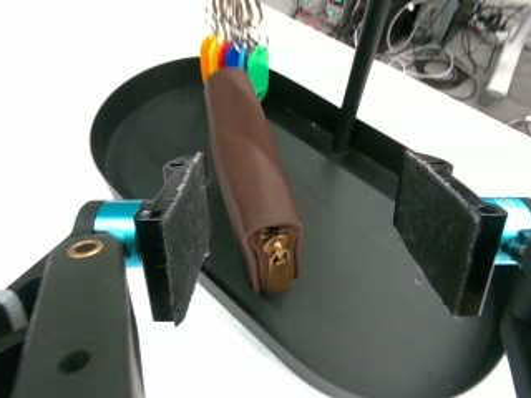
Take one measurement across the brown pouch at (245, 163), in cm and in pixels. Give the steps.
Actual size ~ 14.0 cm
Opposite edges: (216, 74), (286, 286)
Apparent size = sqrt((286 - 216)**2 + (286 - 74)**2) = 223 px
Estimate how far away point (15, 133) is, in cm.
27.2
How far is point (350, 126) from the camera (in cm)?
25.0
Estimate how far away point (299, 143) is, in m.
0.28
